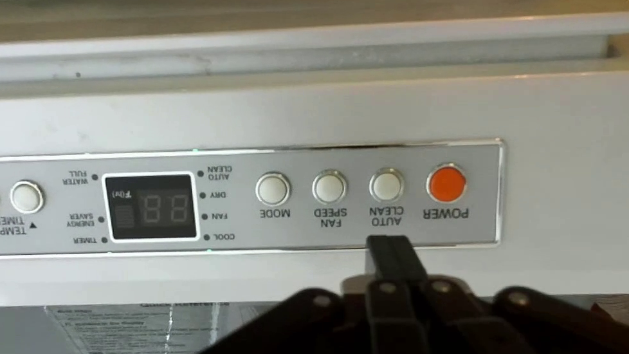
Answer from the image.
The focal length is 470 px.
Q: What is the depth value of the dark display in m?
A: 0.218 m
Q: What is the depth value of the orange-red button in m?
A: 0.211 m
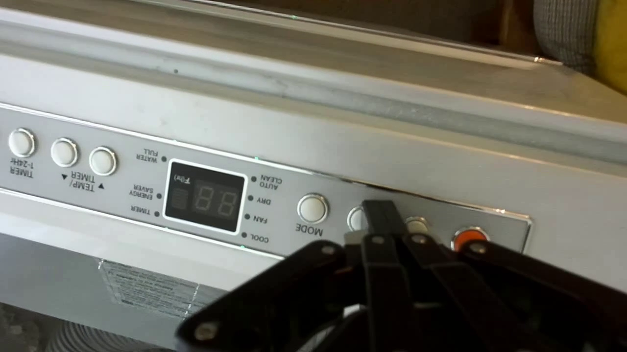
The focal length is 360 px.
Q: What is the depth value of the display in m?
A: 0.187 m
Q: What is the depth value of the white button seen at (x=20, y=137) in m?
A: 0.195 m
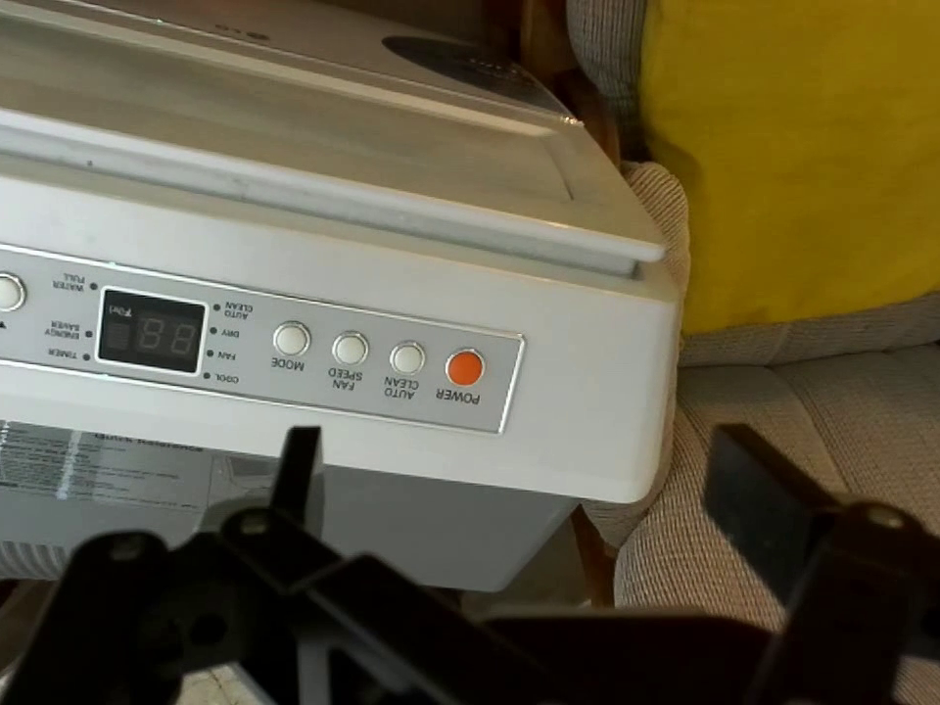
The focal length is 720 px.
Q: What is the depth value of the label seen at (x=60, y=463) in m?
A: 0.349 m
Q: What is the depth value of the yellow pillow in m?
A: 0.544 m
